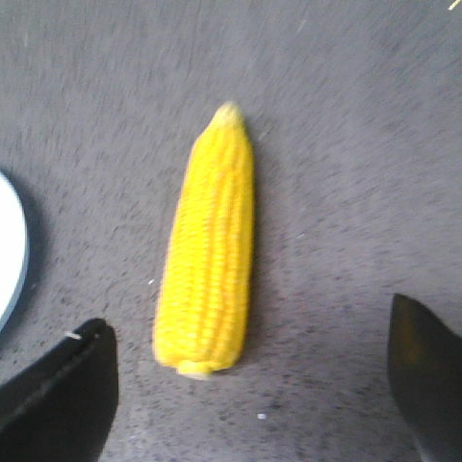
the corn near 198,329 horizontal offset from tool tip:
Left by 1 inch.
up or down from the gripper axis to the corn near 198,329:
Shift down.
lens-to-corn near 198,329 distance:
10 inches.
